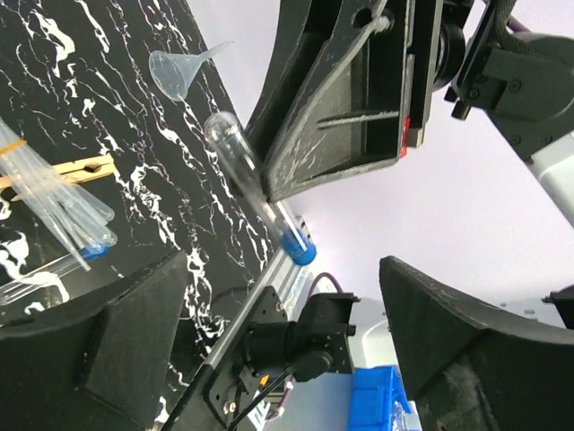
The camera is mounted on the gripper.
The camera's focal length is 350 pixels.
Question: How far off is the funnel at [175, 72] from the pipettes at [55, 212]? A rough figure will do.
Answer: Looks like 27 cm.

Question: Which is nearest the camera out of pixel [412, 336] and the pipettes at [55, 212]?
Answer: pixel [412, 336]

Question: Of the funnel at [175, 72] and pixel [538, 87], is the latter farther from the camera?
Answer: no

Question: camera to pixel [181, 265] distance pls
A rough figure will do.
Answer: It's roughly 14 cm from the lens.

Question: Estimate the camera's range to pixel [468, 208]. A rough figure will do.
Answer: Looks like 61 cm.

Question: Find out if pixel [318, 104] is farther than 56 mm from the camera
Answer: yes

